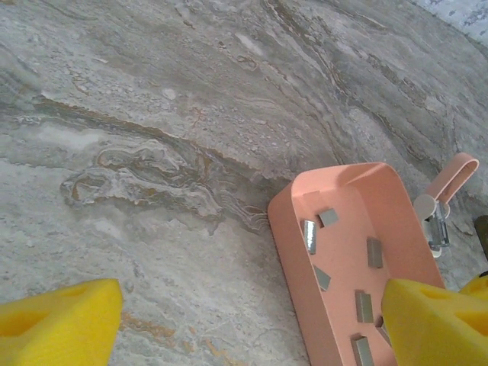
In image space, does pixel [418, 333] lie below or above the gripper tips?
below
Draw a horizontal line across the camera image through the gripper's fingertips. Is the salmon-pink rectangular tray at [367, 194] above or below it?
above
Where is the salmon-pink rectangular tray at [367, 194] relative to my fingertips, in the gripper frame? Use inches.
right 4.4 inches / down 2.5 inches / forward 7.5 inches
